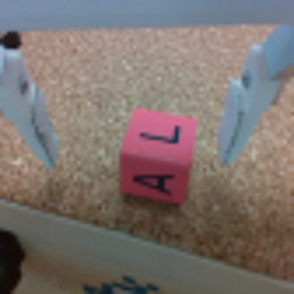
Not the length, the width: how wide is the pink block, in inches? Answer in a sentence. The breadth of the pink block is about 1.3 inches.
